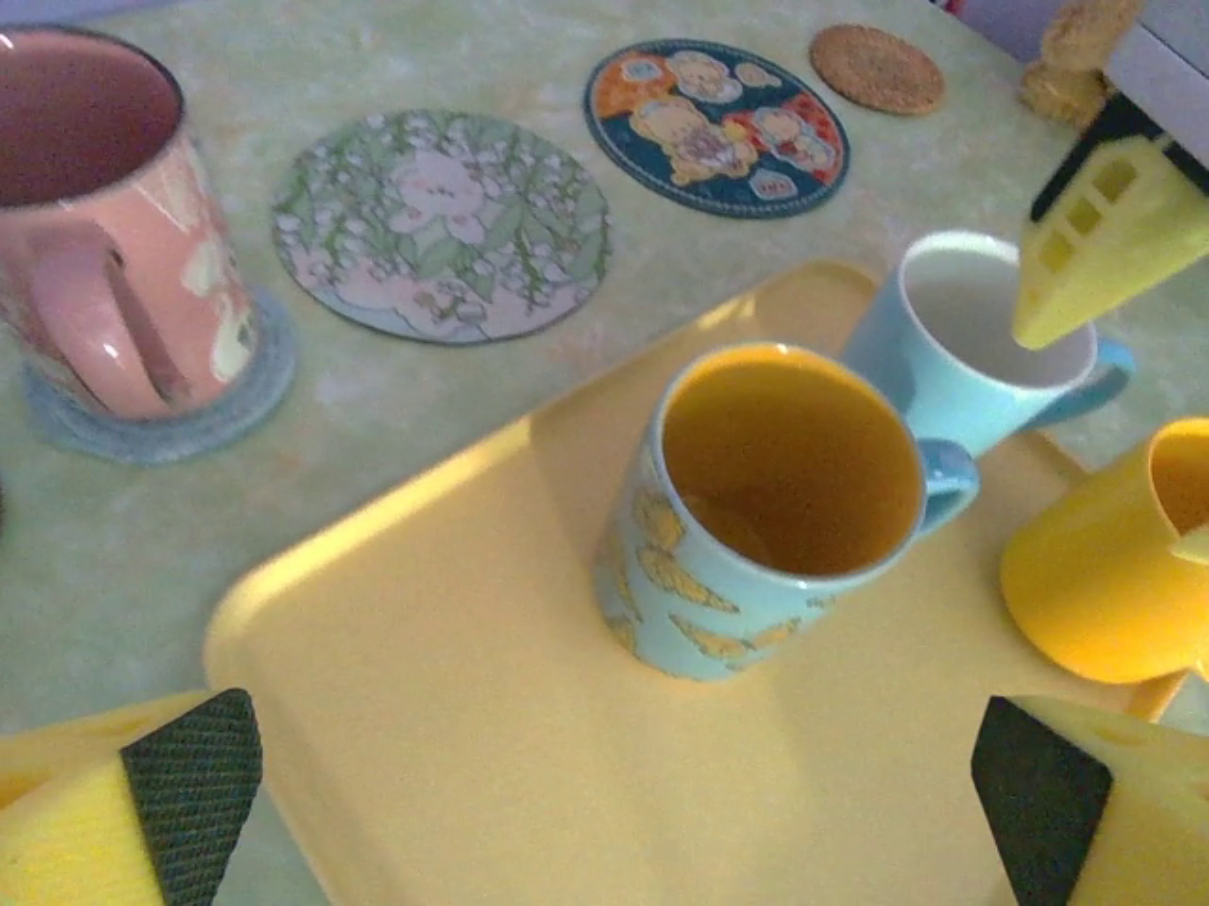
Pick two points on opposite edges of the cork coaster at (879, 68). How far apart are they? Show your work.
Physical size ≈ 10.7 cm
Edge pixels: (810, 43), (941, 96)
Size in the image = √((941 - 810)² + (96 - 43)²) = 141 px
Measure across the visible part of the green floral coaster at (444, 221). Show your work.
Physical size ≈ 17.9 cm
Edge pixels: (274, 210), (611, 243)
Size in the image = √((611 - 274)² + (243 - 210)²) = 339 px
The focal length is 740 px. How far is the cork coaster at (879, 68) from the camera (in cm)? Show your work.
Depth = focal length × physical size / size in the image = 740 × 10.7 / 141 = 56.2 cm
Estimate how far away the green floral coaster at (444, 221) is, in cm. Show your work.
Depth = focal length × physical size / size in the image = 740 × 17.9 / 339 = 39.1 cm
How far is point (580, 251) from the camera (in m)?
0.409
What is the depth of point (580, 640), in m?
0.297
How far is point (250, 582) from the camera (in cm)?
27.4
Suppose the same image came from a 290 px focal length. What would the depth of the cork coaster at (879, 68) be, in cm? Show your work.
Depth = focal length × physical size / size in the image = 290 × 10.7 / 141 = 22.0 cm
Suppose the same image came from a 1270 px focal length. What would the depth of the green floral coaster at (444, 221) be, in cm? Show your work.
Depth = focal length × physical size / size in the image = 1270 × 17.9 / 339 = 67.1 cm
